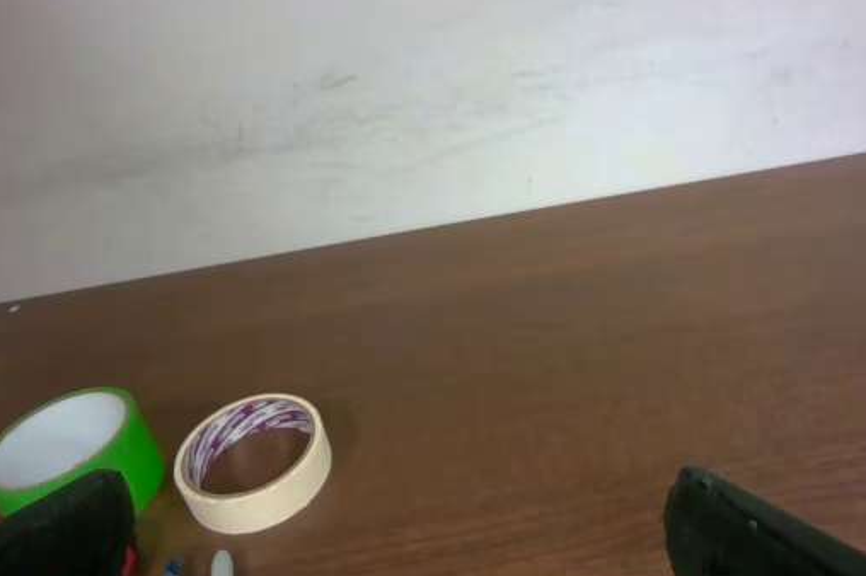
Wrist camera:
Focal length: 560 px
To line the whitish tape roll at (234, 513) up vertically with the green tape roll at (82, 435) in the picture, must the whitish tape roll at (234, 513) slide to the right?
No.

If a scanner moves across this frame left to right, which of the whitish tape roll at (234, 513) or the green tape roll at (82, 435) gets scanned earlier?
The green tape roll.

